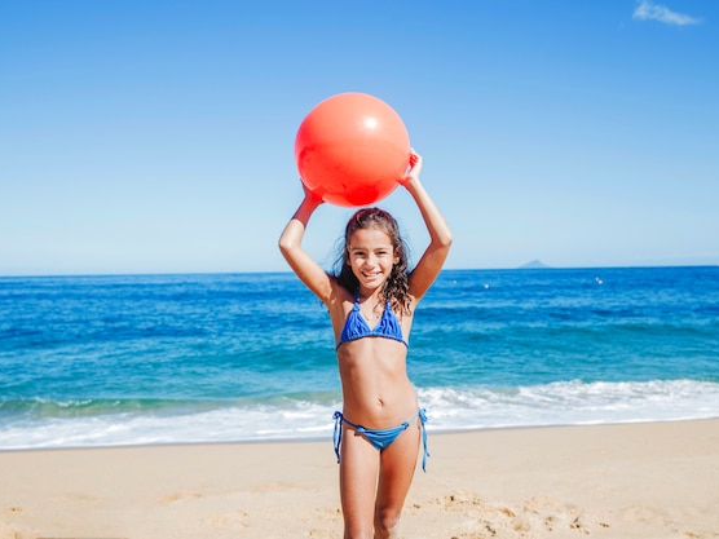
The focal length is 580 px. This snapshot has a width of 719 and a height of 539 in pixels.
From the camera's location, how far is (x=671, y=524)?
455cm

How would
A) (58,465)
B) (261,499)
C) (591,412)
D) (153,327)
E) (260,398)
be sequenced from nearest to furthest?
(261,499) → (58,465) → (591,412) → (260,398) → (153,327)

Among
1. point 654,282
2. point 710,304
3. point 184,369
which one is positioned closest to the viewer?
point 184,369

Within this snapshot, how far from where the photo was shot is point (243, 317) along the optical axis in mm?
27923

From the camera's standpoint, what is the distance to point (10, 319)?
27.0 m

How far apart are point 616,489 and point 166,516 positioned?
13.5 feet

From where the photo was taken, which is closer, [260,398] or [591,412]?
[591,412]

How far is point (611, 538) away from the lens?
4.34m

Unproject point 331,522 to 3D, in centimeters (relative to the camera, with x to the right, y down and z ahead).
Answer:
(-23, 211, 487)

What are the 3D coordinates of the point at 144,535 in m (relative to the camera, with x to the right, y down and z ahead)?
(-1.75, 2.16, 4.79)

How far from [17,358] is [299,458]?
512 inches

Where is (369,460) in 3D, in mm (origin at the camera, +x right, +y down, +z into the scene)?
(50, 975, 2973)

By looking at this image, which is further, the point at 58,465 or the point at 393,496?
the point at 58,465

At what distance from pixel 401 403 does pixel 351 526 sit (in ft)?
2.12

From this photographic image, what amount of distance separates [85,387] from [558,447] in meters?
9.91

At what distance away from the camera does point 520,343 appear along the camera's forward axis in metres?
18.4

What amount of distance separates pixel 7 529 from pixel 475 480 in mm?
4150

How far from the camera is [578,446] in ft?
22.8

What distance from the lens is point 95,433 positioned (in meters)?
8.76

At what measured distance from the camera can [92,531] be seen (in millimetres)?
4925

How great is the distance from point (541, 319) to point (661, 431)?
1747cm

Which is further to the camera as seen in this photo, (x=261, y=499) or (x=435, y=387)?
(x=435, y=387)

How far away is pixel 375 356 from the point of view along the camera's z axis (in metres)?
3.09
